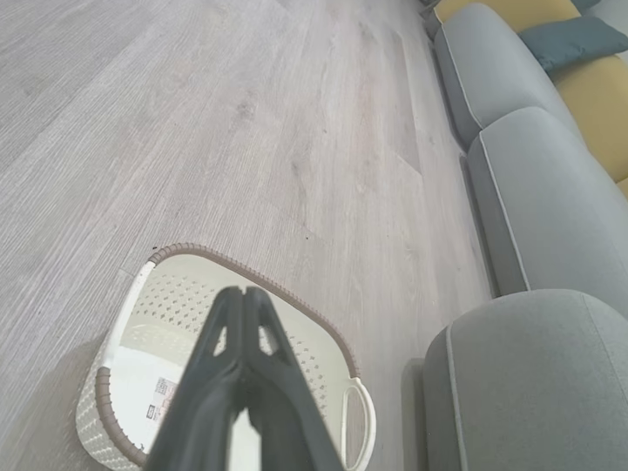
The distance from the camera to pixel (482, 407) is 676mm.
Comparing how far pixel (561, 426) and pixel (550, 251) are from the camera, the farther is pixel (550, 251).
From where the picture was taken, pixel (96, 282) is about 514mm away.
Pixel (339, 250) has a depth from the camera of 932mm.
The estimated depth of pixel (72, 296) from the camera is 484mm.
